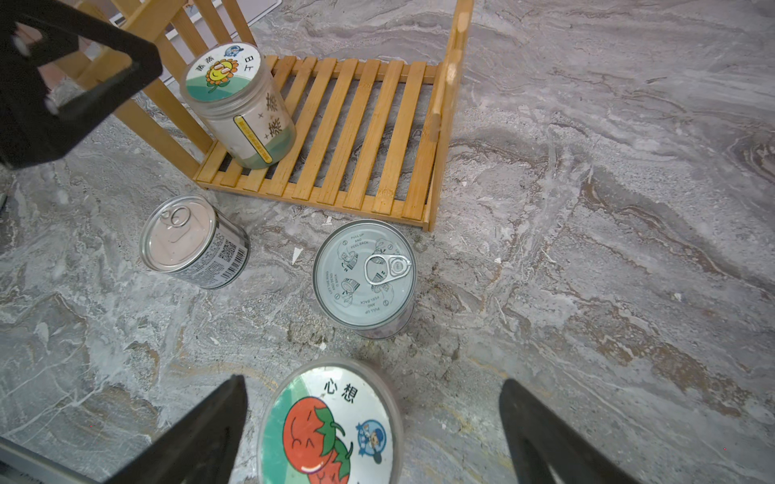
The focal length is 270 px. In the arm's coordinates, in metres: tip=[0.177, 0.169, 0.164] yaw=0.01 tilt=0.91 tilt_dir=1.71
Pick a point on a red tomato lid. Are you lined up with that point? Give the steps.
Red tomato lid: at (331, 427)
Spot straight below the gripper: (403, 382)
Gap right in the image ≈ -0.036 m
Gap up in the image ≈ -0.021 m
Image right, in the arm's axes = (cos(yaw), sin(yaw)) = (cos(0.01), sin(0.01)) = (1.000, 0.010)
Image up, in the arm's axes = (-sin(yaw), cos(yaw)) = (-0.010, 1.000)
Move = gap right · image right + gap up · image up = -0.036 · (1.000, 0.010) + (-0.021) · (-0.010, 1.000) = (-0.036, -0.021) m
Target = tip + move = (0.177, 0.169) + (-0.036, -0.021) = (0.141, 0.148) m
Distance to move = √((-0.036)² + (-0.021)²) = 0.042 m
Lined up (within 0.02 m)? 0.042 ≥ 0.02, so no
